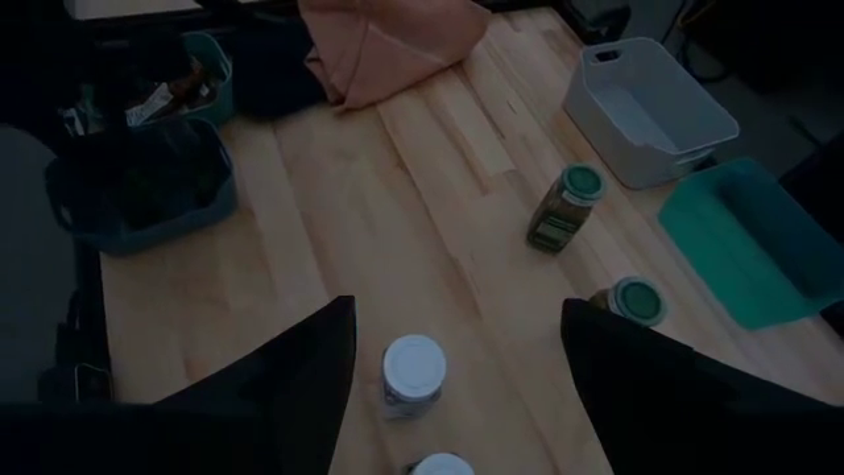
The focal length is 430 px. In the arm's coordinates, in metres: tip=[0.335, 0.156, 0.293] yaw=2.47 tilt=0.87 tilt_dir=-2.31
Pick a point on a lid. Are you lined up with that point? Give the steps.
Lid: at (414, 356)
Going straight down, the gripper lands at: (408, 430)
Error right in the picture ≈ -0.001 m
Error up in the picture ≈ 0.039 m
Picture right, in the arm's axes = (cos(yaw), sin(yaw)) = (cos(2.47), sin(2.47)) = (-0.783, 0.622)
Picture up, in the arm's axes = (-sin(yaw), cos(yaw)) = (-0.622, -0.783)
Move = error right × picture right + error up × picture up = -0.001 × (-0.783, 0.622) + 0.039 × (-0.622, -0.783) = (-0.023, -0.031) m
New position = tip + move = (0.335, 0.156) + (-0.023, -0.031) = (0.312, 0.125) m
Length of the move = √((-0.023)² + (-0.031)²) = 0.039 m
Lined up (within 0.02 m)? 0.039 ≥ 0.02, so no
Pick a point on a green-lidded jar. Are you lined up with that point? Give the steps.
Green-lidded jar: at (578, 189)
Going straight down, the gripper lands at: (408, 430)
Error right in the picture ≈ 0.153 m
Error up in the picture ≈ 0.203 m
Picture right, in the arm's axes = (cos(yaw), sin(yaw)) = (cos(2.47), sin(2.47)) = (-0.783, 0.622)
Picture up, in the arm's axes = (-sin(yaw), cos(yaw)) = (-0.622, -0.783)
Move = error right × picture right + error up × picture up = 0.153 × (-0.783, 0.622) + 0.203 × (-0.622, -0.783) = (-0.246, -0.064) m
New position = tip + move = (0.335, 0.156) + (-0.246, -0.064) = (0.089, 0.092) m
Length of the move = √((-0.246)² + (-0.064)²) = 0.254 m
Lined up (within 0.02 m)? 0.254 ≥ 0.02, so no
